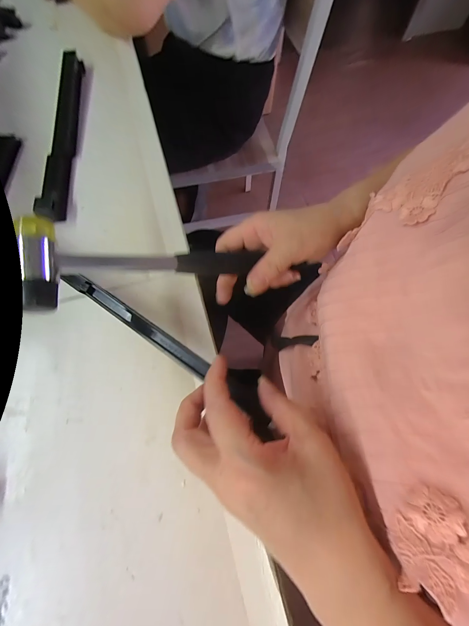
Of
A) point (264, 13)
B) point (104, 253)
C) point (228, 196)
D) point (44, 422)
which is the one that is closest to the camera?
point (44, 422)

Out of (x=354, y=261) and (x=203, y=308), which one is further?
(x=203, y=308)

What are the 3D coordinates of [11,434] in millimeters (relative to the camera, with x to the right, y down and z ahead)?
(-187, 102, 220)

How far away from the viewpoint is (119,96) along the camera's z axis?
1.233 feet

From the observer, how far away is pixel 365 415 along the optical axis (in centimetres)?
17.4

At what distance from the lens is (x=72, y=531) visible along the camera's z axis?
19.8 cm

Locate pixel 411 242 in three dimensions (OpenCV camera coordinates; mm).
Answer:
(131, -52, 195)

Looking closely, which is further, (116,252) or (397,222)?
(116,252)

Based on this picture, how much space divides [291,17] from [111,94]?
48.0 centimetres

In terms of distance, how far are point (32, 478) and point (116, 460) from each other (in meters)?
0.066

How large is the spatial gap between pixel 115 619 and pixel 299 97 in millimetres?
888

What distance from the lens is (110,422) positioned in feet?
0.740

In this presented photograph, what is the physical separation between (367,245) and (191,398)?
185 millimetres

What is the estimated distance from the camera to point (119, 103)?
372mm

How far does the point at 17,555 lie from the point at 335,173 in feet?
6.478

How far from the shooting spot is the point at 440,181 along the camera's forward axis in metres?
0.191

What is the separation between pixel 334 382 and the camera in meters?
0.202

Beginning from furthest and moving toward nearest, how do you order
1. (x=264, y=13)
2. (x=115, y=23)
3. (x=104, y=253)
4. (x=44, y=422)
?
1. (x=115, y=23)
2. (x=264, y=13)
3. (x=104, y=253)
4. (x=44, y=422)

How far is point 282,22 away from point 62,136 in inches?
21.43

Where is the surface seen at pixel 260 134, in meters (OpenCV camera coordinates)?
(0.076, -0.517, 0.761)

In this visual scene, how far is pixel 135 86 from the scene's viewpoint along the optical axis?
388 mm

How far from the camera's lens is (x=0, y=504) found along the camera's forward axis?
0.204 meters

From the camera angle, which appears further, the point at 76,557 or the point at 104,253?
the point at 104,253
